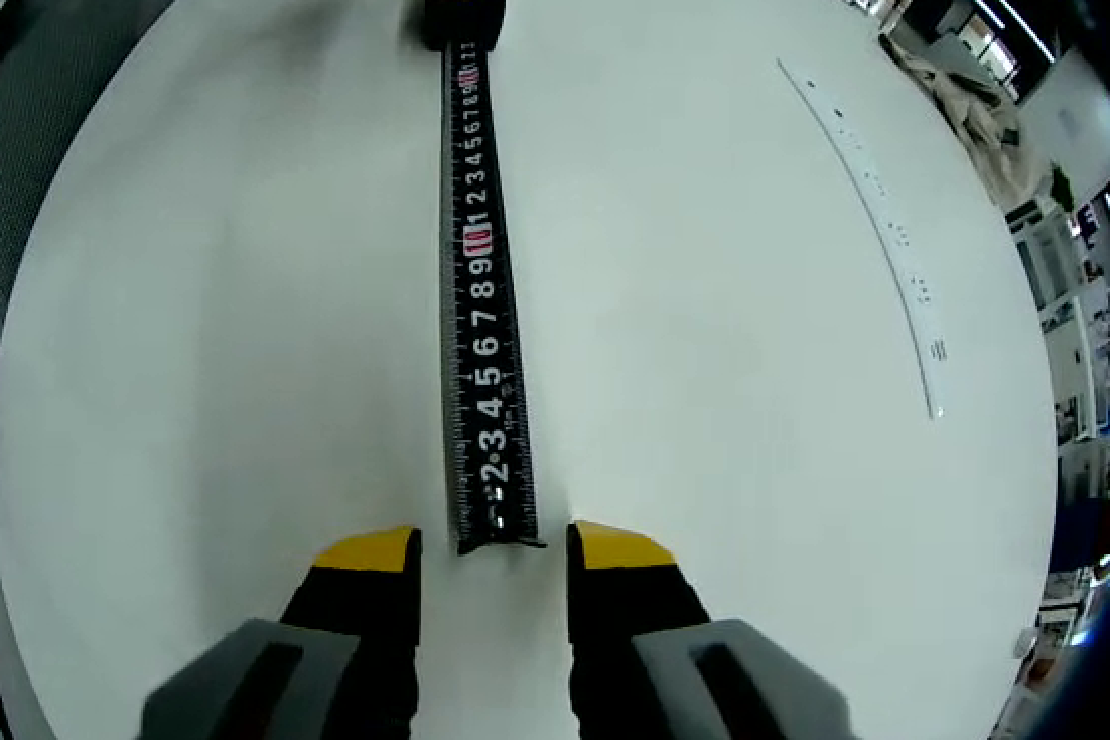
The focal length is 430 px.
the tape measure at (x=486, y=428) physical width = 1.0 in
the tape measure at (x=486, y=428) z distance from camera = 5.0 in
